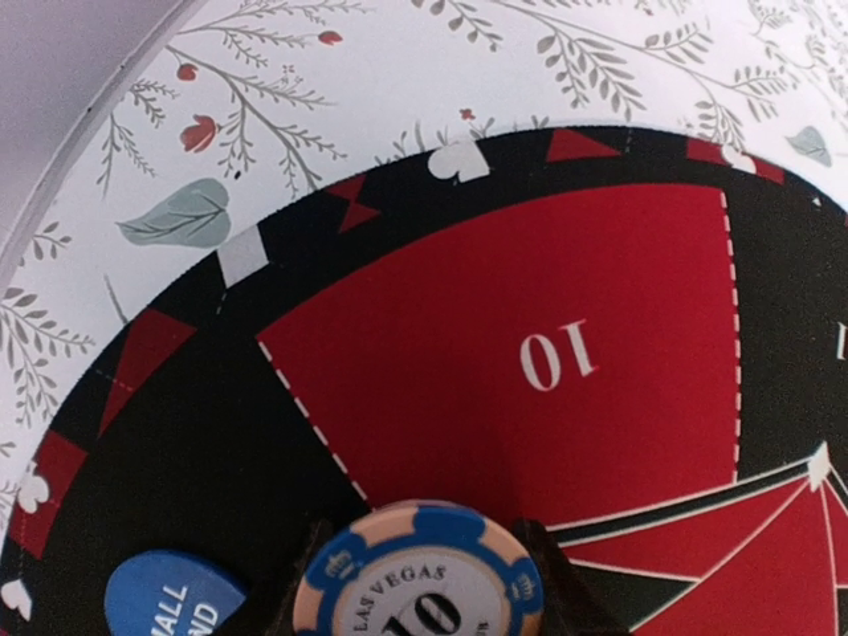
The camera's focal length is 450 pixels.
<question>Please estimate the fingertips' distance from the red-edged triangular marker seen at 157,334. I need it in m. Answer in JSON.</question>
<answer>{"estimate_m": 0.080}</answer>
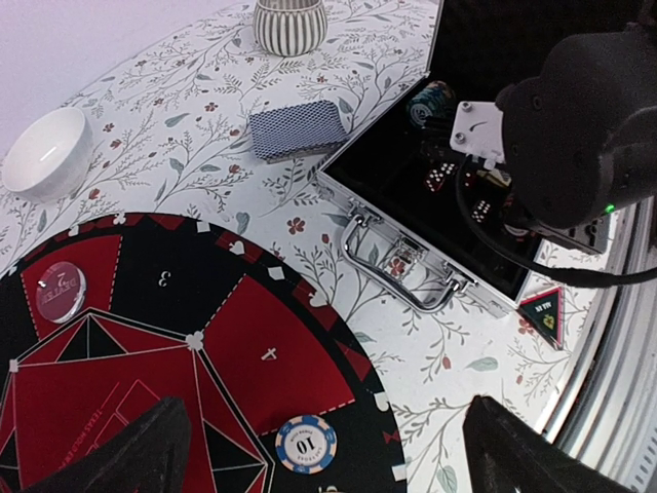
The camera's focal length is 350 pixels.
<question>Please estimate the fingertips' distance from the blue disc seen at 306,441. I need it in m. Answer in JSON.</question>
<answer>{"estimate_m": 0.135}</answer>
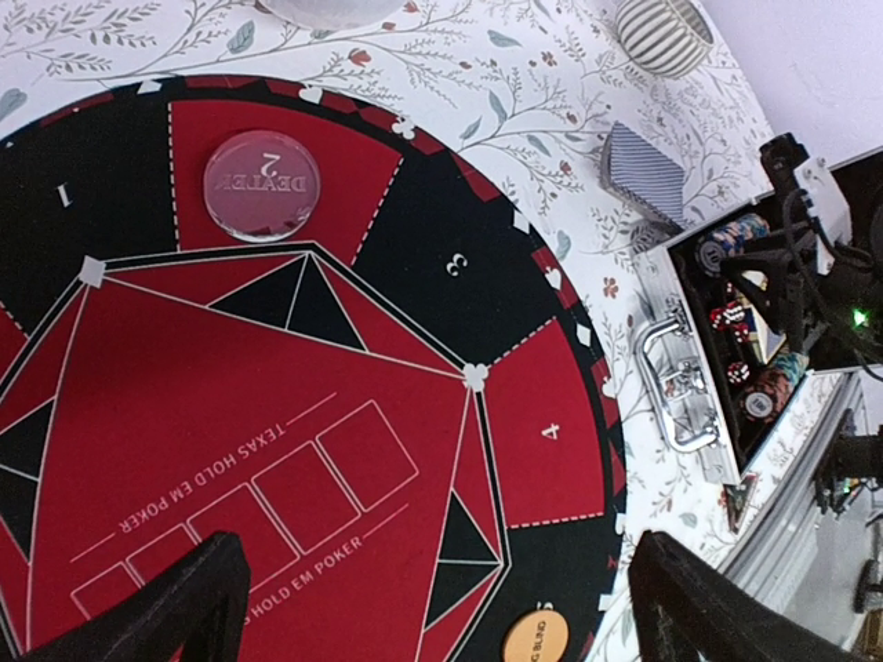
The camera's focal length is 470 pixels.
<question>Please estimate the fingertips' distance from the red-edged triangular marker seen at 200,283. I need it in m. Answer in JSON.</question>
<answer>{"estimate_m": 0.172}</answer>
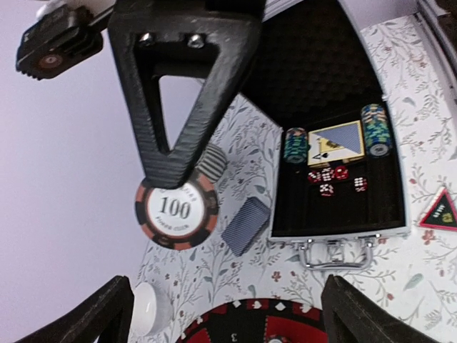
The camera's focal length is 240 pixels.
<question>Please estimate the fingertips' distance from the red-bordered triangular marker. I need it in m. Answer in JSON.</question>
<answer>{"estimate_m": 0.288}</answer>
